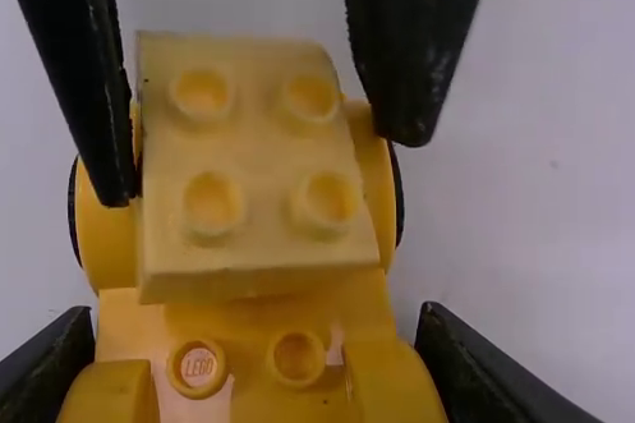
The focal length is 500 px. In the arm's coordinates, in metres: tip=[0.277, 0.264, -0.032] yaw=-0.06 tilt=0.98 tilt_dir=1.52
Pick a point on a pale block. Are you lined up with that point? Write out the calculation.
Pale block: at (242, 151)
Where the gripper would land if lowered straight down: (258, 334)
Error right in the picture ≈ -0.002 m
Error up in the picture ≈ 0.019 m
Picture right, in the arm's axes = (cos(yaw), sin(yaw)) = (cos(-0.06), sin(-0.06)) = (0.998, -0.060)
Picture up, in the arm's axes = (-sin(yaw), cos(yaw)) = (0.060, 0.998)
Move = error right × picture right + error up × picture up = -0.002 × (0.998, -0.060) + 0.019 × (0.060, 0.998) = (-0.001, 0.019) m
Goal = tip + move = (0.277, 0.264) + (-0.001, 0.019) = (0.276, 0.283) m
Distance to move = √((-0.001)² + 0.019²) = 0.019 m
Lined up (within 0.02 m)? 0.019 < 0.02, so yes
